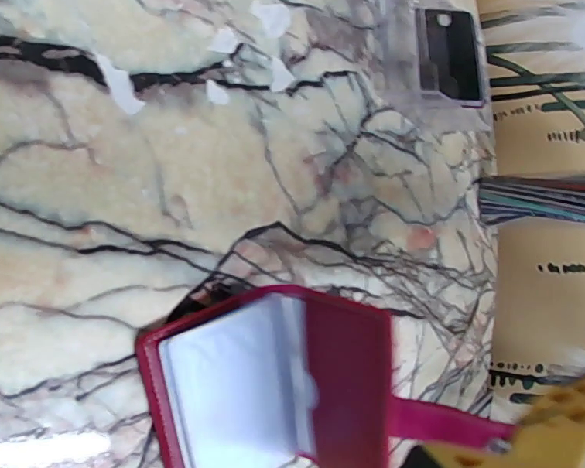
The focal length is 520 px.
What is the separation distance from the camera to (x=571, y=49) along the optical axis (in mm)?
666

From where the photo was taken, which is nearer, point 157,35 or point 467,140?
point 157,35

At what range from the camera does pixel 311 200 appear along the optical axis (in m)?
0.31

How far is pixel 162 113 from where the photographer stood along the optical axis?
0.715ft

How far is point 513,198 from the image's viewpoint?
1.914 ft

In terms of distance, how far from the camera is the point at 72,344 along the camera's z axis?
7.15 inches

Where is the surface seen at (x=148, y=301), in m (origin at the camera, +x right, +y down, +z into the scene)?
(-0.060, 0.029, 0.211)

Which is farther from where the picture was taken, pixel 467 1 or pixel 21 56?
pixel 467 1

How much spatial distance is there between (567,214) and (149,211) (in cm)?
51.5

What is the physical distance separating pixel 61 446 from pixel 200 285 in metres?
0.10

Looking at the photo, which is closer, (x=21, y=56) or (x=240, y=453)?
(x=21, y=56)

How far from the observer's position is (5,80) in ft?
0.52

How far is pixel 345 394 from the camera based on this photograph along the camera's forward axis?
224 millimetres

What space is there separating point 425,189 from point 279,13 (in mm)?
227

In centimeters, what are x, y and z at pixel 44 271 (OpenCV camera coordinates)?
(-8.9, 1.4, 17.2)

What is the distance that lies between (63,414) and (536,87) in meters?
0.77

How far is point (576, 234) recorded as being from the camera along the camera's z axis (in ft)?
2.18
